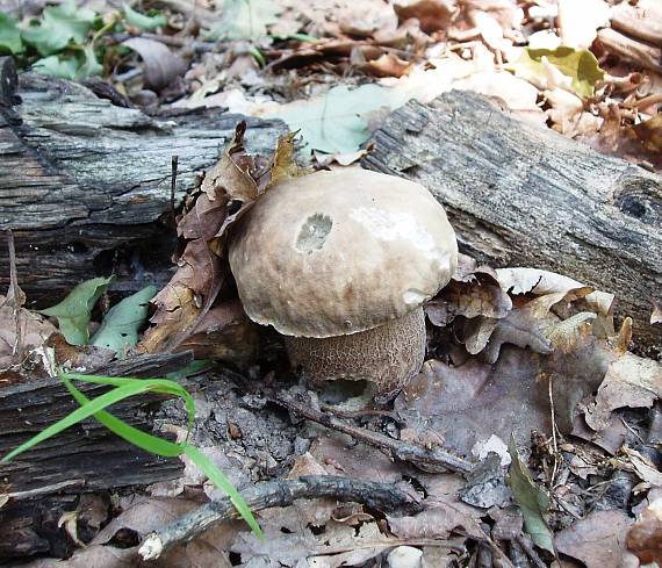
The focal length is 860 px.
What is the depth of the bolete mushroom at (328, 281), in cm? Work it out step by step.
Endpoints: (228, 261), (458, 261)
True span: about 9.1 cm
Span in the image = 458 - 228 = 230 px
Depth = focal length * true span / span in the image = 860 * 9.1 / 230 = 34.0 cm
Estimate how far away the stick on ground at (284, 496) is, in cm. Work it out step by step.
Endpoints: (137, 550), (420, 498)
True span: about 10.7 cm
Span in the image = sqrt((420 - 137)^2 + (550 - 498)^2) = 288 px
Depth = focal length * true span / span in the image = 860 * 10.7 / 288 = 32.0 cm
